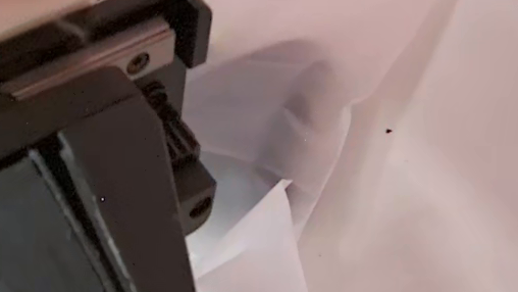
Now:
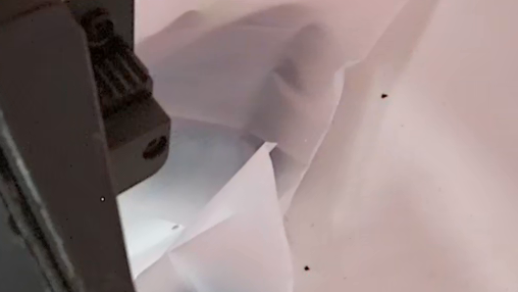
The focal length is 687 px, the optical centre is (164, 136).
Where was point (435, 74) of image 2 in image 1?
[438, 111]
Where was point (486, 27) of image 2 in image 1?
[486, 67]
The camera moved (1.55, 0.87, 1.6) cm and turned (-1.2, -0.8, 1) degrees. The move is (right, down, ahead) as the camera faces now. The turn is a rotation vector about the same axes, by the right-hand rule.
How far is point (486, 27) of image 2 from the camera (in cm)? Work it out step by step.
Match in image 1: (486, 67)
Lens distortion: small, but non-square pixels can throw off triangulation
Depth by eye ≈ 45.0 cm
